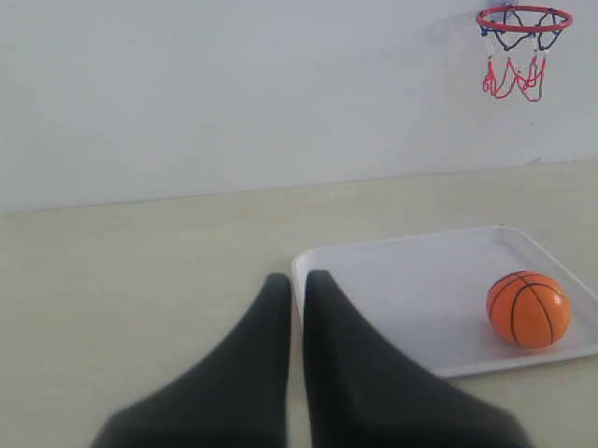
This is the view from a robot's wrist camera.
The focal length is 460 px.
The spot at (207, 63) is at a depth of 0.610 metres.
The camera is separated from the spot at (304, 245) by 0.547 metres.
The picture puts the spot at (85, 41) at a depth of 0.592 metres.
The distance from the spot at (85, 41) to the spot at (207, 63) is 0.154 metres.
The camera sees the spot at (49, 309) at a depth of 0.477 metres.
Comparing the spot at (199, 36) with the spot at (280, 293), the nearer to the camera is the spot at (280, 293).
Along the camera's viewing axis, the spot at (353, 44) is 0.607 metres out.
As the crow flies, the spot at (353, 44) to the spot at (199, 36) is 0.200 metres.
